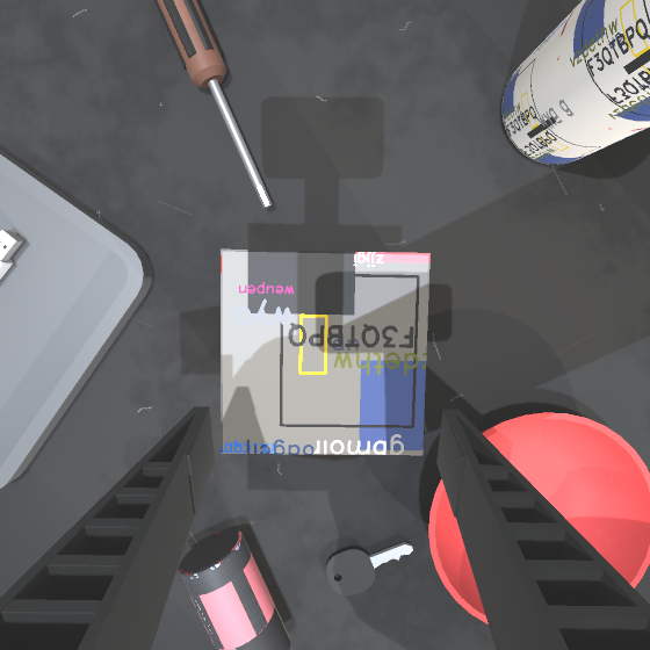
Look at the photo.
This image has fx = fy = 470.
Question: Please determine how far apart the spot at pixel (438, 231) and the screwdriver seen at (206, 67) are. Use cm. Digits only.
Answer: 13.0

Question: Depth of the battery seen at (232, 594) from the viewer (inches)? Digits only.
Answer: 8.6

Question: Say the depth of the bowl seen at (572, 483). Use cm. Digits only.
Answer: 24.5

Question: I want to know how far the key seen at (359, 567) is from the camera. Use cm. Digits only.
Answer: 24.7

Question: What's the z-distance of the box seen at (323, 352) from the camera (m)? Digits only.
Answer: 0.166

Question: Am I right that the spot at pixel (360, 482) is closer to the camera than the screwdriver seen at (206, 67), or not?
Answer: nope

